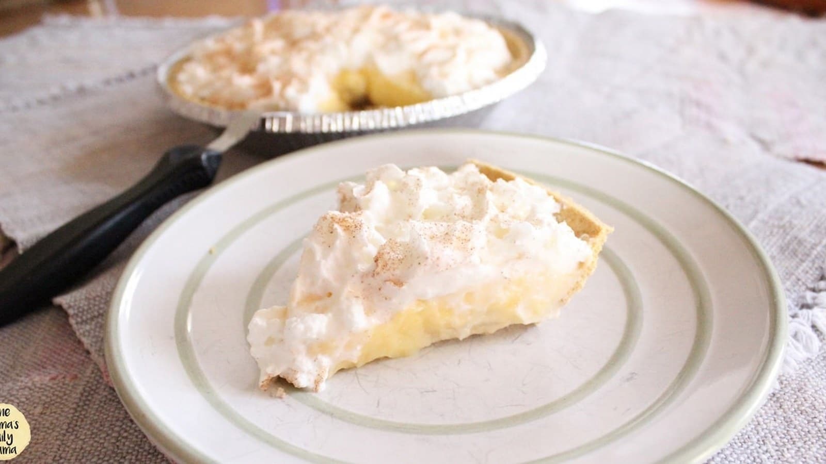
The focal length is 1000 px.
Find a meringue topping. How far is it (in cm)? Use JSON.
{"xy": [340, 48], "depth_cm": 54.0}
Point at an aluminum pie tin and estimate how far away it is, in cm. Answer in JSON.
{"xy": [375, 116], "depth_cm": 48.7}
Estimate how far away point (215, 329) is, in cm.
37.8
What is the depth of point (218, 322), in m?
0.382
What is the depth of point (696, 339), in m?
0.362
